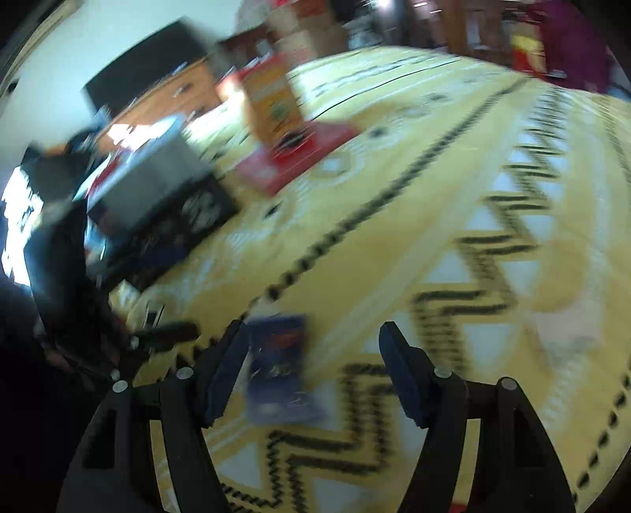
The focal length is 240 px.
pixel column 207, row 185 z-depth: 26.3 centimetres.
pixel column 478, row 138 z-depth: 26.3 centimetres.
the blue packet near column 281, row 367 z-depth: 15.5 centimetres.
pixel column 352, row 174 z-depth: 28.6 centimetres.
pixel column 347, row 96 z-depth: 45.1 centimetres.
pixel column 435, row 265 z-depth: 18.8 centimetres.
